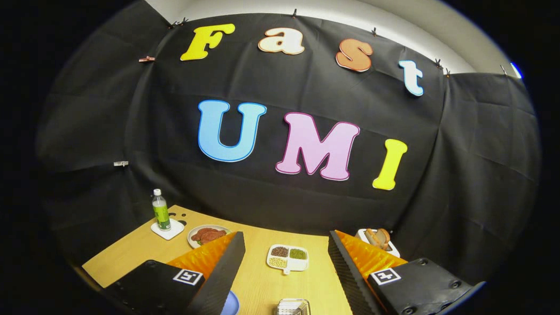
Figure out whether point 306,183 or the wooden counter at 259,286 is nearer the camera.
wooden counter at 259,286
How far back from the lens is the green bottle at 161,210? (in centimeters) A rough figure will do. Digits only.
57
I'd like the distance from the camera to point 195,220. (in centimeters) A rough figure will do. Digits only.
77
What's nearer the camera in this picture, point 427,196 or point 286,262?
point 286,262
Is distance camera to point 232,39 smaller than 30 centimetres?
No.
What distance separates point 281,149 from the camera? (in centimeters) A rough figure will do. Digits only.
76
